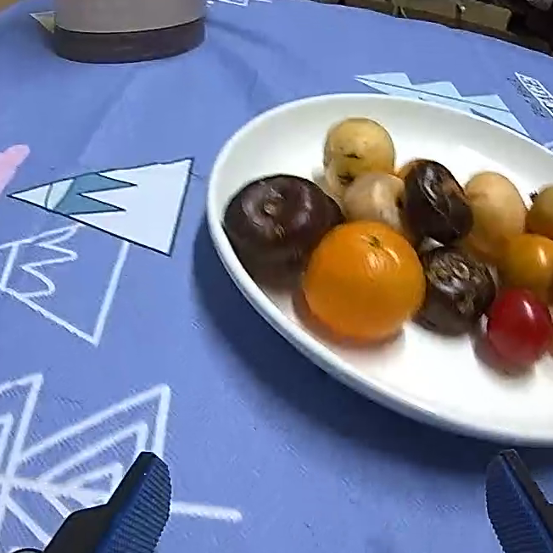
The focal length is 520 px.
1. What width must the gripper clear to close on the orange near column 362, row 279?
5 cm, roughly.
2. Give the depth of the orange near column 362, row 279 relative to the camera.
Somewhere near 19 cm.
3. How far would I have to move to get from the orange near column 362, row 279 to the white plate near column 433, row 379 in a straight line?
About 5 cm, straight-line.
